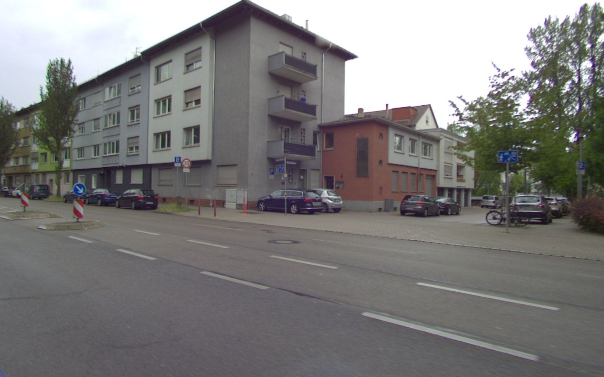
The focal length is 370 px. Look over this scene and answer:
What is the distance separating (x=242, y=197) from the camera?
24163 millimetres

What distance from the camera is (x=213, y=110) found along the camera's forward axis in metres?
26.7

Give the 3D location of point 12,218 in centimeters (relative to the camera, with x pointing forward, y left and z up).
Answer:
(1448, 1186, -120)

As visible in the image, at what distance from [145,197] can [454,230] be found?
1959cm

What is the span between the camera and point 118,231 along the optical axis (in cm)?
1091

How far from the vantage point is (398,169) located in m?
31.1

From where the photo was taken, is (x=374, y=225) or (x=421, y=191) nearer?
(x=374, y=225)

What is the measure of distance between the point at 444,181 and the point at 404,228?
26.6 metres

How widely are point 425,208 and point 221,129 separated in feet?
49.4

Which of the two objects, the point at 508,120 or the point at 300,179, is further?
the point at 300,179

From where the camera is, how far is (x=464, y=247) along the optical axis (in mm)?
10928

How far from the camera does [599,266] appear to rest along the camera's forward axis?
27.0ft

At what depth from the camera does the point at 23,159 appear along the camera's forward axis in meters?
56.1

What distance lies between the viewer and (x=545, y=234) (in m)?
14.4

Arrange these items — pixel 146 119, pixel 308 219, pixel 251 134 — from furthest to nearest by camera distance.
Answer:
pixel 146 119, pixel 251 134, pixel 308 219

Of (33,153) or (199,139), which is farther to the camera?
(33,153)

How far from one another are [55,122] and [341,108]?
3006 centimetres

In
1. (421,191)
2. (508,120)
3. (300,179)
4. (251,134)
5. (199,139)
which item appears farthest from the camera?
(421,191)

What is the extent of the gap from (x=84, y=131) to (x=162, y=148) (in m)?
18.6

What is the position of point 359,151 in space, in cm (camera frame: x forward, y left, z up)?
(2805, -429, 268)

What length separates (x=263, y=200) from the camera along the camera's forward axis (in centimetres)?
2327

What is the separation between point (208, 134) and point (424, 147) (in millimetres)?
20568

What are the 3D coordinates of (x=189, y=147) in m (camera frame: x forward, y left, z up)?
(28.16, 8.77, 3.10)
